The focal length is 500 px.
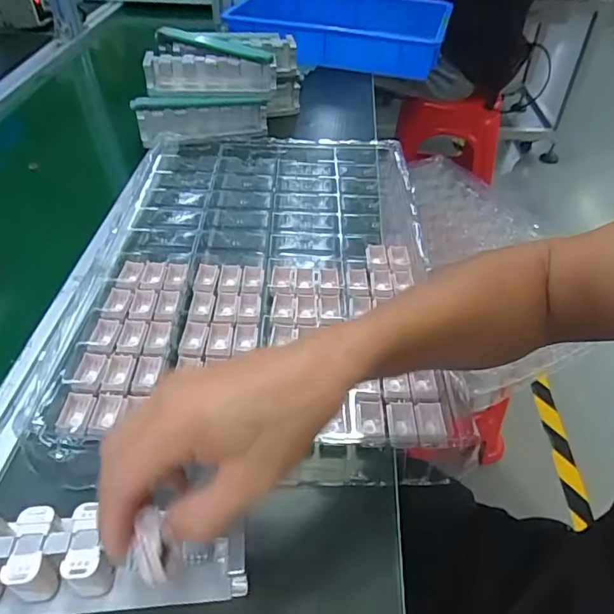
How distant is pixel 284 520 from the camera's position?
35.9cm

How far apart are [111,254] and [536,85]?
2.054 m

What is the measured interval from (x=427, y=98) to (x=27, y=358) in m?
1.454

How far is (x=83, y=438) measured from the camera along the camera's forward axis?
1.218 ft

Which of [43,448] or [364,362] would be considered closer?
[364,362]

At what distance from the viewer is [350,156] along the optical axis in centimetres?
71.1

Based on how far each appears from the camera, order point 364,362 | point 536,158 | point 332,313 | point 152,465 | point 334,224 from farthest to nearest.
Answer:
point 536,158
point 334,224
point 332,313
point 364,362
point 152,465

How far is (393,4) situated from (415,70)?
258 mm

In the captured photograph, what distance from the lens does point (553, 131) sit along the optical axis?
91.39 inches

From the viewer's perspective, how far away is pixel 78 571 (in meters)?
0.286

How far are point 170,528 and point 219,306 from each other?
276 mm

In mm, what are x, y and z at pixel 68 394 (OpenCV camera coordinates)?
(-195, 71, 408)

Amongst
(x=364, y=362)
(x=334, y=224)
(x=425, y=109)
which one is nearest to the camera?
(x=364, y=362)

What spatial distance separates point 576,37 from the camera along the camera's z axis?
1.990 metres

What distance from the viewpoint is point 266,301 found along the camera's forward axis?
0.505 m

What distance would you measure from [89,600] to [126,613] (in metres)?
0.024

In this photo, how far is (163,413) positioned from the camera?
0.775ft

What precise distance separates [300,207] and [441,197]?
486 millimetres

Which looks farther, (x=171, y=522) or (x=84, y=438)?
(x=84, y=438)

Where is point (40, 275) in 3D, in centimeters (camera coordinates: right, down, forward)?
(-67.2, -7.9, 125.8)

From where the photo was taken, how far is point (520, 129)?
90.08 inches

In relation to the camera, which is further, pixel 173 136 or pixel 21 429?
pixel 173 136

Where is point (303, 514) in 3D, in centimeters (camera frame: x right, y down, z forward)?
(-0.3, 15.1, 36.2)
